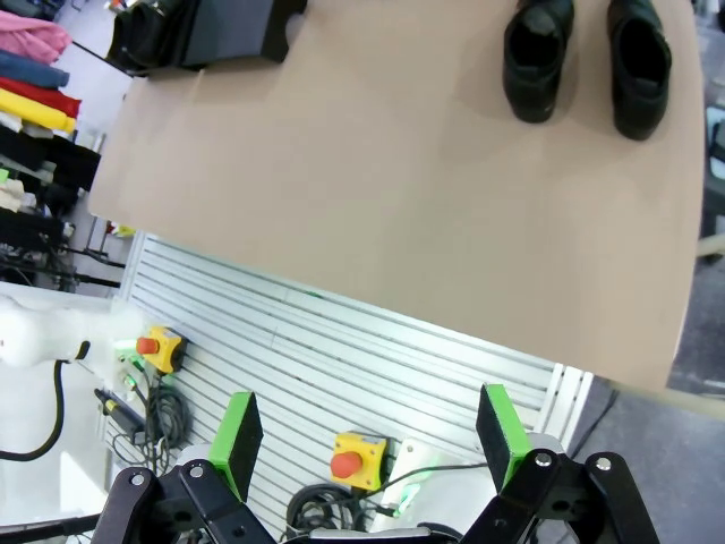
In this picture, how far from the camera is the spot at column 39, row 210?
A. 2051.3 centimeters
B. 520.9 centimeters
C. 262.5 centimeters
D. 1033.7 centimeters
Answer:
C
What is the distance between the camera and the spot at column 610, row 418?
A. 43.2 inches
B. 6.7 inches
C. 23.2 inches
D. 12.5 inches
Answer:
A
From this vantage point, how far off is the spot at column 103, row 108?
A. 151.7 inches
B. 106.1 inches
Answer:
B
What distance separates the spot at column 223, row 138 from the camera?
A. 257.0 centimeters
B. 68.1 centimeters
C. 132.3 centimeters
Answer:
B
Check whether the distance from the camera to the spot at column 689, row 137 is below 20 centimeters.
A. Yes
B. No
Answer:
B
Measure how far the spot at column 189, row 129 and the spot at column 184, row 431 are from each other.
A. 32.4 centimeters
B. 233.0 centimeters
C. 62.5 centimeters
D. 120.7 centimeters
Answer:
C
